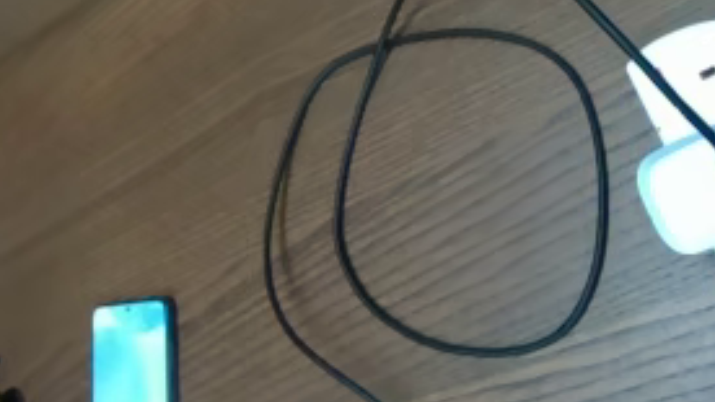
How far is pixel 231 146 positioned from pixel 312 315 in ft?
0.435

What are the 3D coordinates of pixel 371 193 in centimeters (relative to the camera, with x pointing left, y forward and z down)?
(-1.0, 52.6, -0.6)

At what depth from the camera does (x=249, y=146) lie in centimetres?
58.1

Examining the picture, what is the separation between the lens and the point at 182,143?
0.614 metres

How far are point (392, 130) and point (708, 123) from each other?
0.194 m

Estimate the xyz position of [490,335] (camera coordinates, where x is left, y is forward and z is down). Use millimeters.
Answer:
(-75, 477, 74)

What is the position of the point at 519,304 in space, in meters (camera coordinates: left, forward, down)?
(-0.090, 0.469, 0.056)

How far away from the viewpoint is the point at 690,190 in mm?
371

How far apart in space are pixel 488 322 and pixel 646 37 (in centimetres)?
18.0

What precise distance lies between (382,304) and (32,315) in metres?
0.314

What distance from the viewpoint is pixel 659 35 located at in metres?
0.438

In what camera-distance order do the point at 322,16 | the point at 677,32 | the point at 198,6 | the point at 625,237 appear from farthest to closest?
the point at 198,6, the point at 322,16, the point at 625,237, the point at 677,32

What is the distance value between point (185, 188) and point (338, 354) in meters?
0.170

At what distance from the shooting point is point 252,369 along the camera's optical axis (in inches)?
22.13

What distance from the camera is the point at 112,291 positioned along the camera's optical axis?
0.637 metres

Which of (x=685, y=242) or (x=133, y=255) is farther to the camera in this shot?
(x=133, y=255)

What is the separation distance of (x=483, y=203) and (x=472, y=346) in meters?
0.080

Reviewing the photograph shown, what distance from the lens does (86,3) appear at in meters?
0.687

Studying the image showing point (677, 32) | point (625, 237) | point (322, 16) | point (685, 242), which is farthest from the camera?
point (322, 16)

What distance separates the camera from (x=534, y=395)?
1.512 feet

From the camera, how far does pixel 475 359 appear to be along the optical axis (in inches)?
18.93

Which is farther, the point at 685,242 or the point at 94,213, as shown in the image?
the point at 94,213

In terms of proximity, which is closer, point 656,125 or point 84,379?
point 656,125
